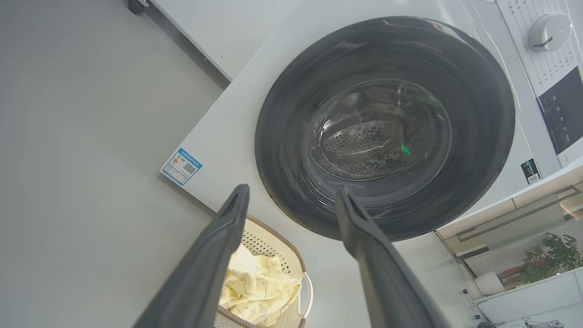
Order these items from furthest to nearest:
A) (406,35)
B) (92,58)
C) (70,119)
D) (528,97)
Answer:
(92,58) → (70,119) → (528,97) → (406,35)

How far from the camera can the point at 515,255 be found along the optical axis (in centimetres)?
336.0

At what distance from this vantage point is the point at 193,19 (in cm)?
87.0

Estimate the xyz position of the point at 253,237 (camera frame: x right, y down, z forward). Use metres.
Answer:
(-0.099, 0.206, 0.595)

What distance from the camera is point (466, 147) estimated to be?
41.8 centimetres

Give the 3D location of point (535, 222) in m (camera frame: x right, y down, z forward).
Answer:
(3.506, 0.897, 3.057)

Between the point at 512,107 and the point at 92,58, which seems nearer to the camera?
the point at 512,107

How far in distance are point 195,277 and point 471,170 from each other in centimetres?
52.7

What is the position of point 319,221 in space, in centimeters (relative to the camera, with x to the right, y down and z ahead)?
(7.0, 15.0, 54.6)

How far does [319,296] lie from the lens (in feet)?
2.602

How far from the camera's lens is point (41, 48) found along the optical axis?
53.6 cm

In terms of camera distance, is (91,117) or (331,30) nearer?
(331,30)

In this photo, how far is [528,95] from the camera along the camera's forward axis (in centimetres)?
41.1

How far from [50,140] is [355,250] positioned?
650mm

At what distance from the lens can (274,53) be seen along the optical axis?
1.261 ft

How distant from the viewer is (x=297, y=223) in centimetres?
61.0

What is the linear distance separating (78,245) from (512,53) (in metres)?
0.850

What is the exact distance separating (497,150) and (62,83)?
0.971m

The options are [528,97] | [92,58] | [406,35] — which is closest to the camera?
[406,35]

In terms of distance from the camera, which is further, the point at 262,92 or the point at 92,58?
the point at 92,58

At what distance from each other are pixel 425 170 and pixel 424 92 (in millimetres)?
180

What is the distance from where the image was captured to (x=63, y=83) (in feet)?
1.760

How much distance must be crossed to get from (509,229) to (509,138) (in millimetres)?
4167
